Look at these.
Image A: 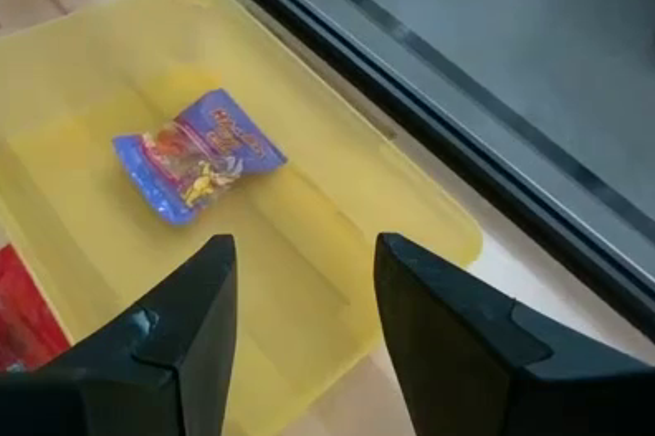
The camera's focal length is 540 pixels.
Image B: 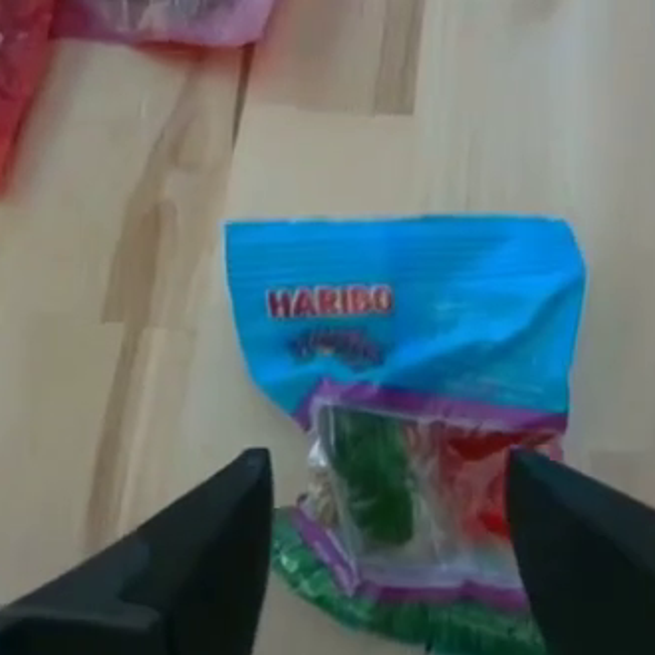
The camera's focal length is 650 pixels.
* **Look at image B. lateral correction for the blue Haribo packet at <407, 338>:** right 0.3 cm
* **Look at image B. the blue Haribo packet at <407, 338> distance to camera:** 11.4 cm
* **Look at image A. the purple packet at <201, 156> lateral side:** left
